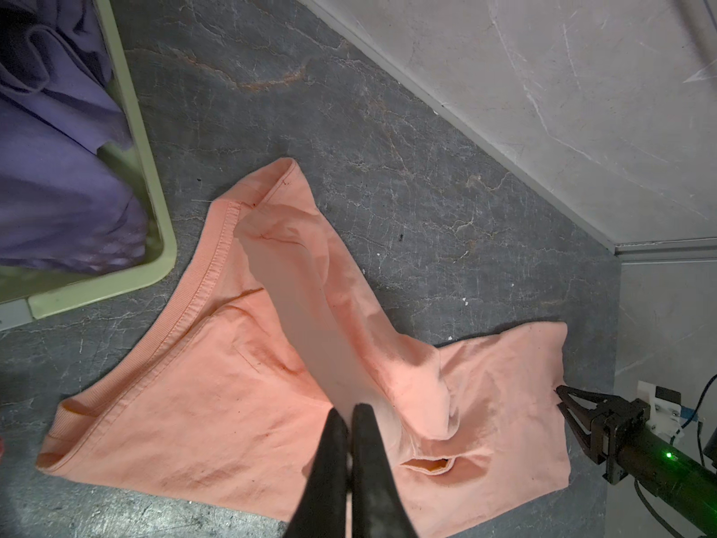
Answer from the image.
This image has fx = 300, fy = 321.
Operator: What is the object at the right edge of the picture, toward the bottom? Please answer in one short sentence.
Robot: It is a black robotic gripper.
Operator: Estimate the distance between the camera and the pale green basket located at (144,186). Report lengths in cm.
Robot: 23.0
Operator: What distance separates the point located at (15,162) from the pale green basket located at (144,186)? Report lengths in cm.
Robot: 6.8
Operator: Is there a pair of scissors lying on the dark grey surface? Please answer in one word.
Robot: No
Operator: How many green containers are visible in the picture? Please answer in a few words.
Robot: One green container
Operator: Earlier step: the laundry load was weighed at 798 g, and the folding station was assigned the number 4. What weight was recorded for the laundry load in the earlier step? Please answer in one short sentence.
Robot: The laundry load was recorded at 798 g.
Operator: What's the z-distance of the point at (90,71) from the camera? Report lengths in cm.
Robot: 20.0
